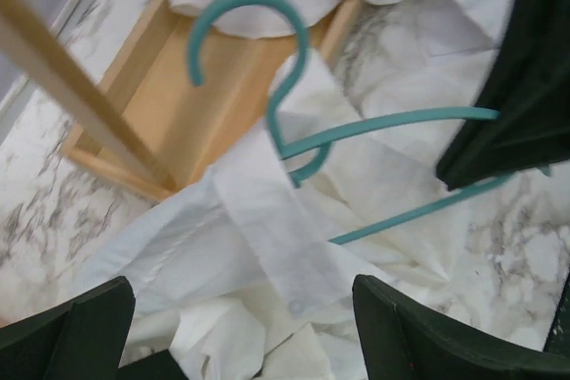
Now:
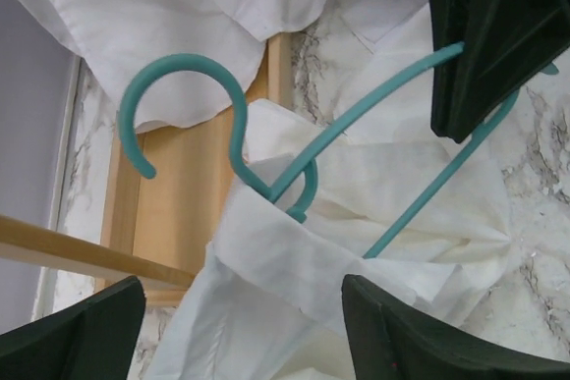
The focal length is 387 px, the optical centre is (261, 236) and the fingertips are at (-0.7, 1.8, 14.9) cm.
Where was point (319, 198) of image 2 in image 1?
[319, 168]
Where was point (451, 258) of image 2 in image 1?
[394, 271]
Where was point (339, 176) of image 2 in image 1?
[345, 158]
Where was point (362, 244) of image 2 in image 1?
[334, 227]
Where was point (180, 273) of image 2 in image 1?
[162, 169]
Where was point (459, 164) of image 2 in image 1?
[444, 205]
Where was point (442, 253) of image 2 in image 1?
[390, 263]
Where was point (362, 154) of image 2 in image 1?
[373, 150]
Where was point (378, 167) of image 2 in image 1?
[381, 168]
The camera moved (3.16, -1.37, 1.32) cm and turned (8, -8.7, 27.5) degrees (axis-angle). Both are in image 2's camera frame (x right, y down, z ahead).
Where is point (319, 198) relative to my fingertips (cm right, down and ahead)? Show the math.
Same point in image 1: (319, 168)
Lens distortion: small
Without the rotation = (319, 168) rotated by (-8, 8.7, -27.5) degrees = (351, 187)
Parallax in x = 351 - 319 = 32 px
Pixels from centre = 351 - 261 = 90 px
Depth = (focal length · move right - pixels from centre · move ahead) / parallax = (387 · 3.16 - 90 · 1.32) / 32 = (1222.92 - 118.8) / 32 = 1104.12 / 32 = 34.5 cm
Right of the camera = (x - centre x) · depth / focal length = (319 - 261) · 34.5 / 387 = 5.2 cm
Down from the camera = (y - centre y) · depth / focal length = (198 - 236) · 34.5 / 387 = -3.4 cm
From the fingertips = (right, down, depth) - fingertips = (5.2, -3.4, 34.5) - (-0.7, 1.8, 14.9) = (5.9, -5.2, 19.6) cm
Between the fingers? no
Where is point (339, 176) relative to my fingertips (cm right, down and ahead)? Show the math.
Same point in image 1: (345, 158)
Lens distortion: small
Without the rotation = (345, 158) rotated by (-8, 8.7, -27.5) degrees = (370, 165)
Parallax in x = 370 - 339 = 31 px
Pixels from centre = 370 - 261 = 109 px
Depth = (focal length · move right - pixels from centre · move ahead) / parallax = (387 · 3.16 - 109 · 1.32) / 31 = (1222.92 - 143.88) / 31 = 1079.04 / 31 = 34.8 cm
Right of the camera = (x - centre x) · depth / focal length = (339 - 261) · 34.8 / 387 = 7.0 cm
Down from the camera = (y - centre y) · depth / focal length = (176 - 236) · 34.8 / 387 = -5.4 cm
From the fingertips = (right, down, depth) - fingertips = (7.0, -5.4, 34.8) - (-0.7, 1.8, 14.9) = (7.7, -7.2, 19.9) cm
Between the fingers? no
